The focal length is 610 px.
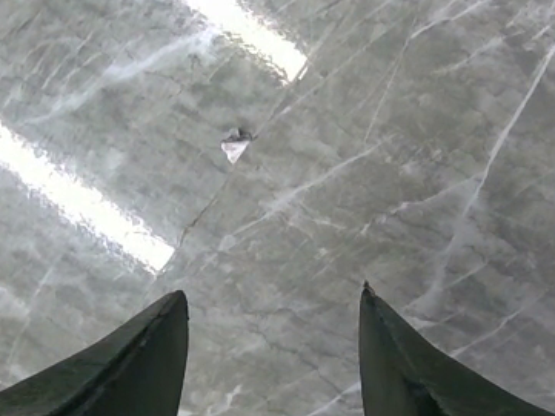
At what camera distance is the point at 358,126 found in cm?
22.3

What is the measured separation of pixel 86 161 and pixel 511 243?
16.4cm

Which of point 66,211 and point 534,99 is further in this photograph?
point 66,211

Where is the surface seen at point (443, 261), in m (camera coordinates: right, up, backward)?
(0.063, -0.020, -0.226)

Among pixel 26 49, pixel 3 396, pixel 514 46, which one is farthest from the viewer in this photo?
pixel 26 49

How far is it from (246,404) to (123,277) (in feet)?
0.235

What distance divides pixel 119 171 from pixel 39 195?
3.5 centimetres

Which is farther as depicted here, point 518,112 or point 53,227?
point 53,227

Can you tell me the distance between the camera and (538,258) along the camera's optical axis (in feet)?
0.728

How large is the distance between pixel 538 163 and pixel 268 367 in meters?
0.129

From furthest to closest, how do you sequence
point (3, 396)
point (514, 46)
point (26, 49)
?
point (26, 49) > point (514, 46) > point (3, 396)

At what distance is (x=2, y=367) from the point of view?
25.3 cm

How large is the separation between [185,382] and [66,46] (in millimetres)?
139

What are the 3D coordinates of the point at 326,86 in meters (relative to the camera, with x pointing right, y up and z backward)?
(0.018, 0.044, -0.222)

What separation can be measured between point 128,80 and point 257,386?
0.425 ft

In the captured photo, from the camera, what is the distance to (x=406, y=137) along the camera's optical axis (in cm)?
22.2

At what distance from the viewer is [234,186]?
231mm

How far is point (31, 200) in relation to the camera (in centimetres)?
24.1

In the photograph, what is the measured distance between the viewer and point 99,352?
0.105 meters

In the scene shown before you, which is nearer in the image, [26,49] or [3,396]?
[3,396]

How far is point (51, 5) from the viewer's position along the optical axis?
23.0 cm

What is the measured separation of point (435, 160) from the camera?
0.726 ft

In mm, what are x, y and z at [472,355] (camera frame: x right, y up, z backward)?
(76, -57, -230)
